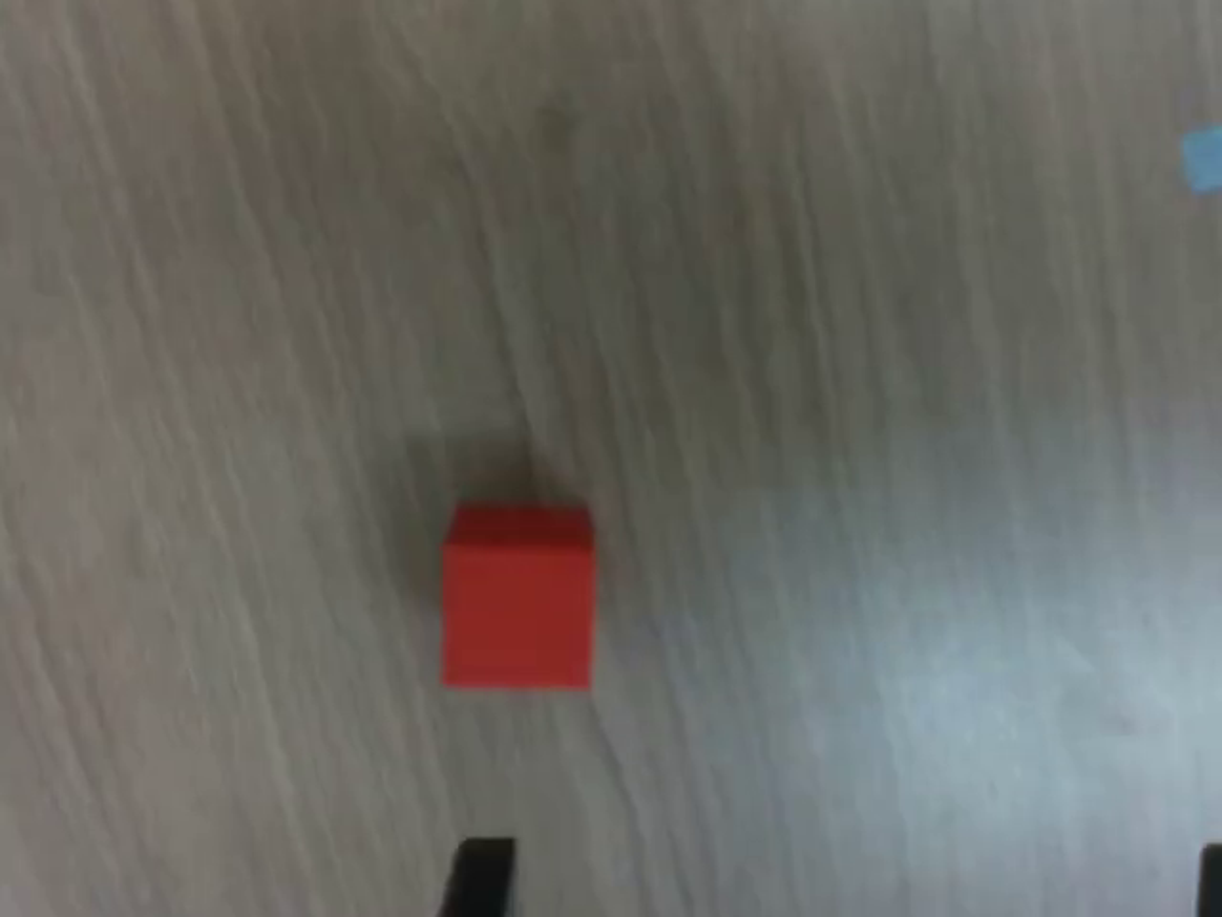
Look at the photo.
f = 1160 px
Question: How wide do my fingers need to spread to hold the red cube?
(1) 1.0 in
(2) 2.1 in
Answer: (1)

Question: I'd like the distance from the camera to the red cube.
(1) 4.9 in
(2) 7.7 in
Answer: (2)

